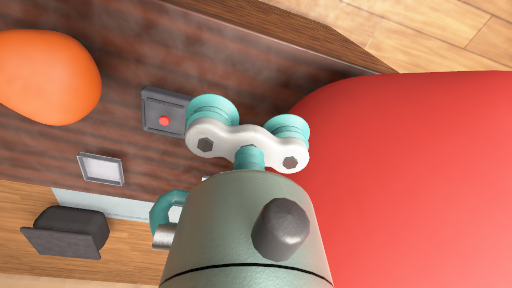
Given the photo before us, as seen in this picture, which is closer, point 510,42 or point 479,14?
point 479,14

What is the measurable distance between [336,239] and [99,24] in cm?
42.5

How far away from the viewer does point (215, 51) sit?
0.344 meters

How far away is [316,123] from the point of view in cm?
21.0

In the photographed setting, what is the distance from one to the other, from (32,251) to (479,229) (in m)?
3.748

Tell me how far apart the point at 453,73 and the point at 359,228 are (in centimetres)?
18.8

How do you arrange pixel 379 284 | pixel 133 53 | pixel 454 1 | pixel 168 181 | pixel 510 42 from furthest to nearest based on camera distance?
pixel 510 42 > pixel 454 1 > pixel 168 181 > pixel 133 53 > pixel 379 284

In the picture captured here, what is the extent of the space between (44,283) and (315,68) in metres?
4.410

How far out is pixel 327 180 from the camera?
0.169m

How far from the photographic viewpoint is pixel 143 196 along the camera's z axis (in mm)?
588

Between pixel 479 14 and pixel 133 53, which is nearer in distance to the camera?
pixel 133 53

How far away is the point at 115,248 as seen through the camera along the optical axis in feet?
7.800

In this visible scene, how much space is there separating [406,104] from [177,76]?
13.48 inches

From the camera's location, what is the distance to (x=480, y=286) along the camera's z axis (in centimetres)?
10.8

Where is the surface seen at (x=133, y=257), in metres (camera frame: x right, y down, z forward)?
(-1.501, 1.391, 2.534)

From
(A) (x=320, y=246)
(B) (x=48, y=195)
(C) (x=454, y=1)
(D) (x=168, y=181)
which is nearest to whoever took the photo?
(A) (x=320, y=246)

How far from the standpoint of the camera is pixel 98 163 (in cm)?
49.3

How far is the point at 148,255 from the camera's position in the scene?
98.58 inches

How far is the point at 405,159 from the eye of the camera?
148 mm

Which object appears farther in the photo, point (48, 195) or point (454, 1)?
point (48, 195)

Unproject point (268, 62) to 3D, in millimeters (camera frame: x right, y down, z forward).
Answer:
(22, -140, 356)

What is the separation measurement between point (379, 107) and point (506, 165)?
0.087 m

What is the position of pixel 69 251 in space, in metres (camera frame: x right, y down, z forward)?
(-1.631, 0.940, 1.808)
